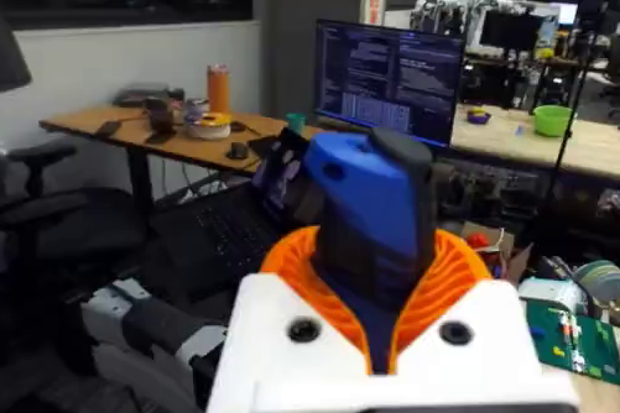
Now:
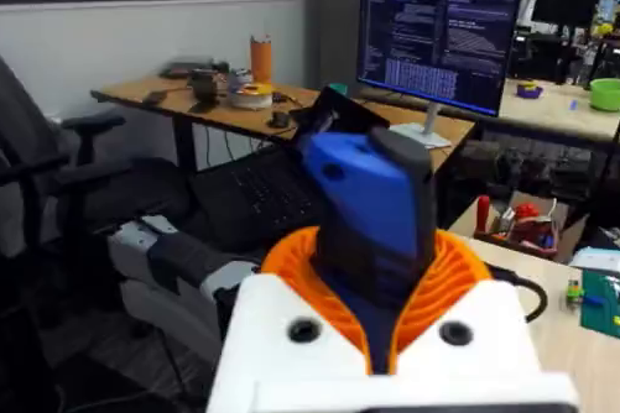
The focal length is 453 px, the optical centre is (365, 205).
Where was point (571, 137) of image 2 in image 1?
[517, 162]
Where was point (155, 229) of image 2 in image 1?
[128, 295]
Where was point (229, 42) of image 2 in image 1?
[184, 70]
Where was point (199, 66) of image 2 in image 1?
[154, 93]
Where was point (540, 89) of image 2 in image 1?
[488, 115]
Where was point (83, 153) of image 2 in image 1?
[31, 185]
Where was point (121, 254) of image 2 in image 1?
[95, 320]
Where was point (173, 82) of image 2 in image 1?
[128, 110]
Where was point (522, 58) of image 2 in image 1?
[472, 85]
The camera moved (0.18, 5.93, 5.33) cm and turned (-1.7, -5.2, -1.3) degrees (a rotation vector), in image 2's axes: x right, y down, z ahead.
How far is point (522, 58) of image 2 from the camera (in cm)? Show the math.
In image 1: (472, 85)
Lens distortion: small
With the camera's turn undone = (472, 85) rotated by (1.7, 5.2, 1.3) degrees = (521, 70)
Shift in y = 70 - 58 = 12 px
Pixels from centre = 70 - 205 = -135 px
Depth = (focal length * move down - pixels from centre * move ahead) / shift = (453 * 5.93 - (-135) * 5.33) / 12 = (2686.29 - (-719.55)) / 12 = 3405.84 / 12 = 283.8 cm
